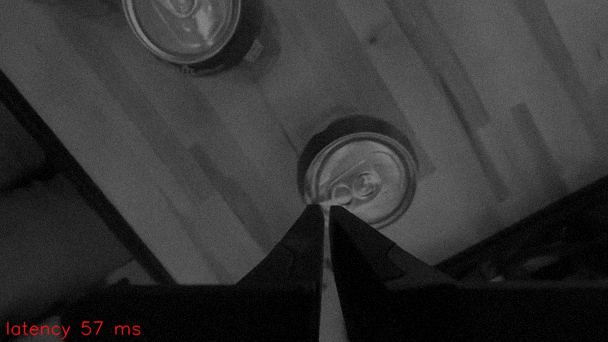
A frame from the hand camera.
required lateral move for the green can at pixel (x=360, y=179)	right
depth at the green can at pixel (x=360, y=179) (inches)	6
